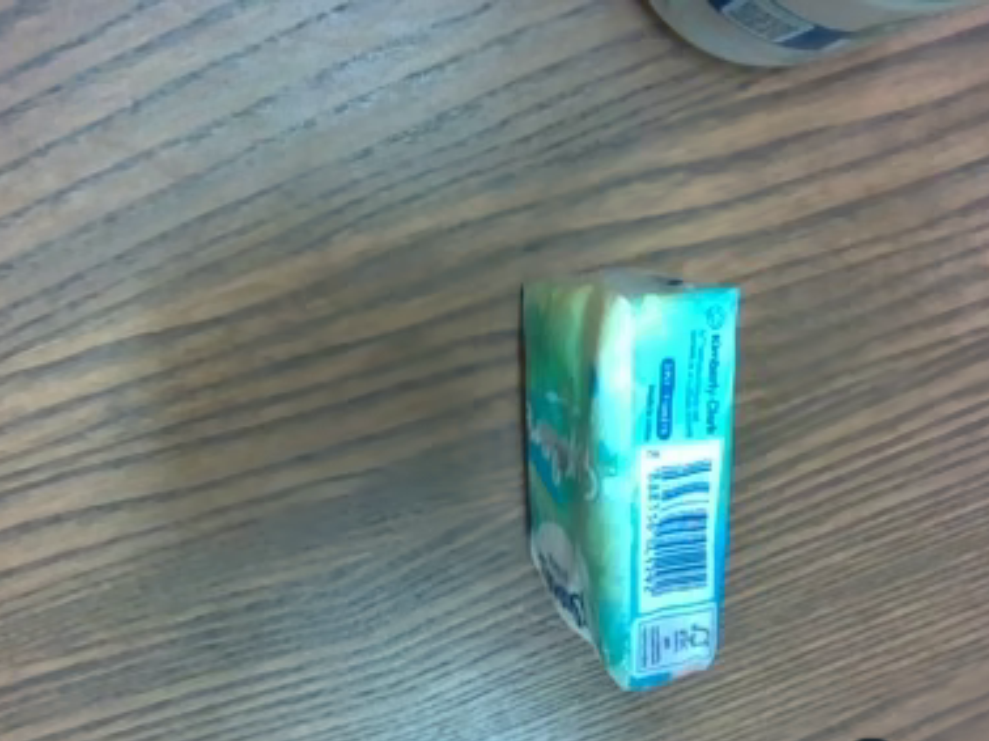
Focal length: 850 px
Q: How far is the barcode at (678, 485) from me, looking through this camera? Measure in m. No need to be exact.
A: 0.15 m
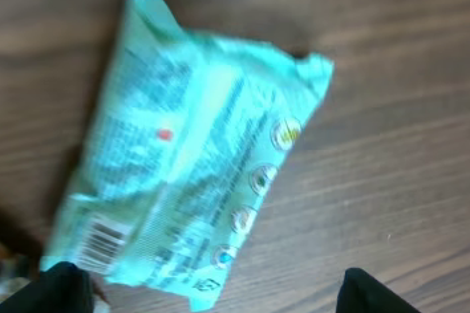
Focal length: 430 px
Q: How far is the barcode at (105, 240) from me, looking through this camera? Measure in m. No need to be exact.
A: 0.17 m
